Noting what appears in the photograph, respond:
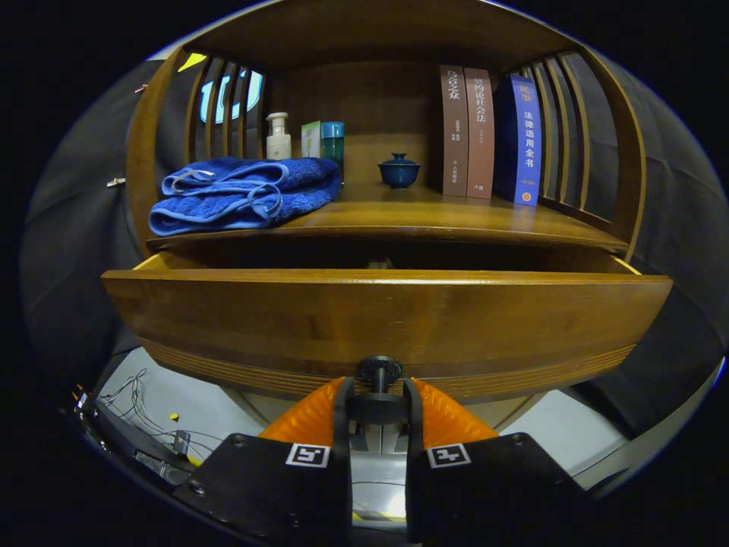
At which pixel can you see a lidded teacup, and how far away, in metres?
(399, 170), 0.354 metres

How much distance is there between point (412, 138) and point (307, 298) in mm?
458

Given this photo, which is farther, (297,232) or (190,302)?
(297,232)

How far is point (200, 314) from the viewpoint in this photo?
13.0 centimetres

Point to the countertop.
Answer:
(422,216)

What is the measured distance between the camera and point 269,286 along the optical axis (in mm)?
115

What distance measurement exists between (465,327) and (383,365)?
50mm

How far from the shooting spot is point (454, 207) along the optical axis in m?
0.244

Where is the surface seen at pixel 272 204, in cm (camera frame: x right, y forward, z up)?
(-7.0, 17.3, 6.0)

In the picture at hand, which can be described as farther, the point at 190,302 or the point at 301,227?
the point at 301,227

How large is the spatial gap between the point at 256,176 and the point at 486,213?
224 mm

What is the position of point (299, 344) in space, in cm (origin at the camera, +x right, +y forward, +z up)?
(-3.7, 13.1, -4.5)

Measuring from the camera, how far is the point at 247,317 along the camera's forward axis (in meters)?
0.126

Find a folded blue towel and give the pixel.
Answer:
(244,194)

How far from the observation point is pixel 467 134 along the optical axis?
274 mm

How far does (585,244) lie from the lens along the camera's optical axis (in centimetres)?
15.8

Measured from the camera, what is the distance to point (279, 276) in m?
0.116

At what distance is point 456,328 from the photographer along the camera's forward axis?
11.8 centimetres

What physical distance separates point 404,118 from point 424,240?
399 mm

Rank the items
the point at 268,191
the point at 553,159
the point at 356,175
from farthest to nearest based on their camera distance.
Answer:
the point at 356,175 → the point at 553,159 → the point at 268,191
